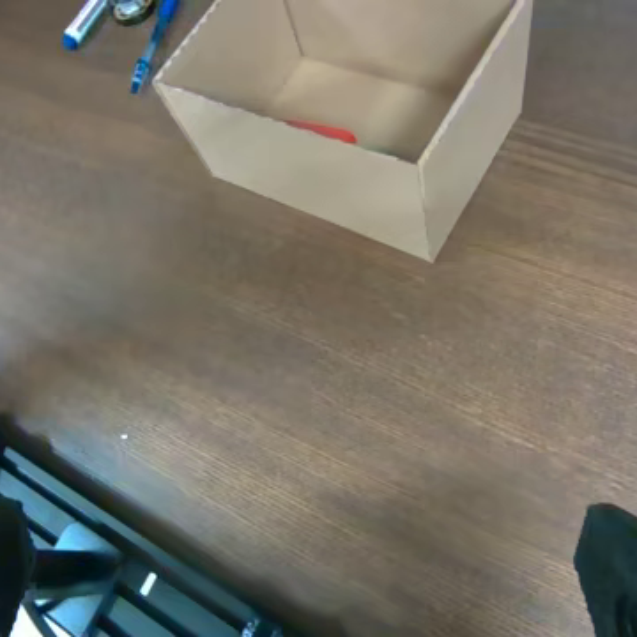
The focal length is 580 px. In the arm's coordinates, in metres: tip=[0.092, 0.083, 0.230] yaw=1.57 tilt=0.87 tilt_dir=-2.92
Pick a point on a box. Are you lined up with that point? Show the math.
Box: pixel (391, 69)
Going straight down, the gripper lands at: (418, 555)
Offset right in the picture ≈ 0.005 m (as if seen from straight overhead; perspective puts the point's pixel left of the landing spot)
Offset up in the picture ≈ 0.343 m
Picture right, in the arm's axes = (cos(yaw), sin(yaw)) = (cos(1.57), sin(1.57)) = (0.001, 1.000)
Picture up, in the arm's axes = (-sin(yaw), cos(yaw)) = (-1.000, 0.001)
Move = offset right · picture right + offset up · picture up = 0.005 · (0.001, 1.000) + 0.343 · (-1.000, 0.001) = (-0.343, 0.005) m
Target = tip + move = (0.092, 0.083) + (-0.343, 0.005) = (-0.251, 0.088) m
Distance to move = √((-0.343)² + 0.005²) = 0.343 m
Lined up (within 0.02 m)? 0.343 ≥ 0.02, so no
